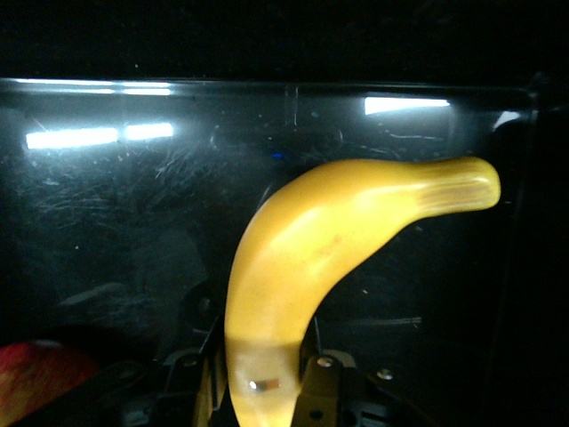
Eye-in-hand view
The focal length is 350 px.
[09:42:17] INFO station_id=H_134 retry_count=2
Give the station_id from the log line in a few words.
H_134
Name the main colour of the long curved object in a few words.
Yellow
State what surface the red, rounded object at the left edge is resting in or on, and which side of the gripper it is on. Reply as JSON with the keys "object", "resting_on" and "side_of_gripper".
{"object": "red rounded object", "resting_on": "dark shiny surface", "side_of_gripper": "left"}
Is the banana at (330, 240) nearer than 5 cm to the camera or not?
no
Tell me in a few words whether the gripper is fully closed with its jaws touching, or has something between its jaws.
Not fully closed; something between its jaws
